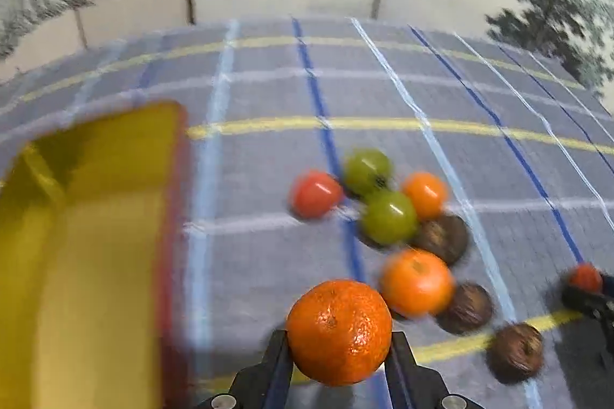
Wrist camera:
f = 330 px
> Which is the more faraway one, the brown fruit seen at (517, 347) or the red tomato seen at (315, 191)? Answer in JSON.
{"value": "red tomato"}
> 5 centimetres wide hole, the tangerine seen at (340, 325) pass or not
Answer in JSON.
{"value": true}
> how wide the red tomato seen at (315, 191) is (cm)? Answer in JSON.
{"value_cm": 3.5}
